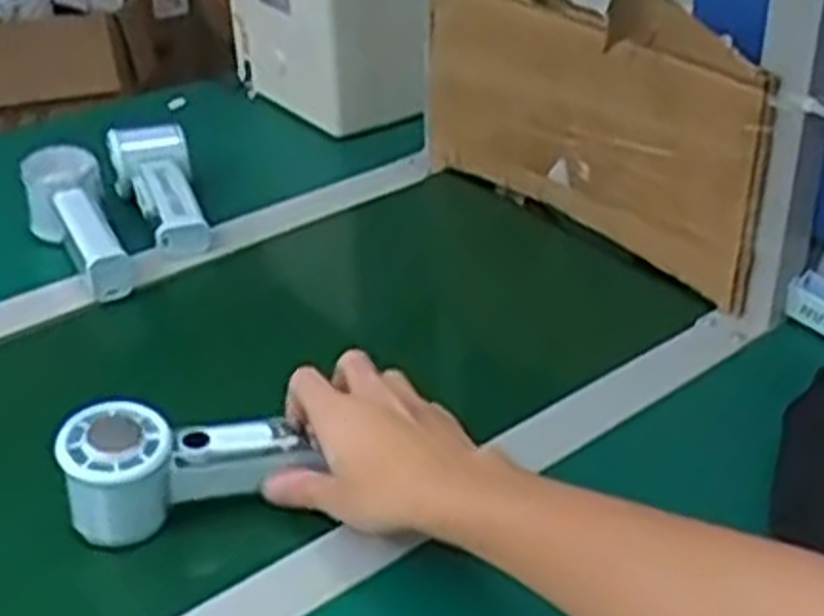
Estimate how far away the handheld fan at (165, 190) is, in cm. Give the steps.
Edges: (140, 127), (175, 256)
Physical size ≈ 10.8 cm
Size in the image = √((175 - 140)² + (256 - 127)²) = 134 px
Focal length ≈ 1120 px
Distance = focal length × physical size / size in the image = 1120 × 10.8 / 134 = 90.3 cm
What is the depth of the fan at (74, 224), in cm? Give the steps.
Edges: (47, 146), (100, 303)
Physical size ≈ 12.7 cm
Size in the image = √((100 - 47)² + (303 - 146)²) = 166 px
Distance = focal length × physical size / size in the image = 1120 × 12.7 / 166 = 85.7 cm
